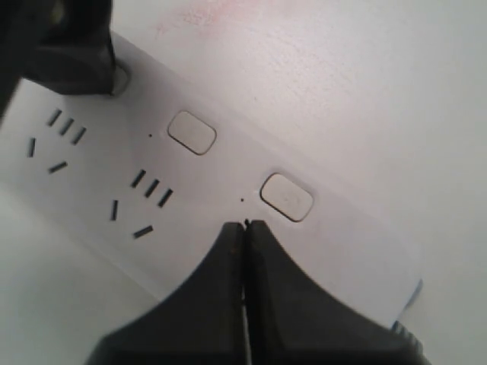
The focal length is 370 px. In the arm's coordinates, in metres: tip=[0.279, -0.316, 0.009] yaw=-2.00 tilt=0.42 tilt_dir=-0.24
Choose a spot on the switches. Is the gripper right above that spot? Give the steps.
Switches: pixel (286, 197)
Where the gripper would land: (252, 248)
Gap right in the picture ≈ 0.014 m
Gap up in the picture ≈ 0.021 m
Picture right, in the arm's axes = (cos(yaw), sin(yaw)) = (cos(-2.00), sin(-2.00)) = (-0.416, -0.909)
Picture up, in the arm's axes = (-sin(yaw), cos(yaw)) = (0.909, -0.416)
Move = gap right · picture right + gap up · picture up = 0.014 · (-0.416, -0.909) + 0.021 · (0.909, -0.416) = (0.013, -0.021) m
New position = tip + move = (0.279, -0.316) + (0.013, -0.021) = (0.292, -0.337) m
Length of the move = √(0.013² + (-0.021)²) = 0.025 m
Lined up (within 0.02 m)? 0.025 ≥ 0.02, so no
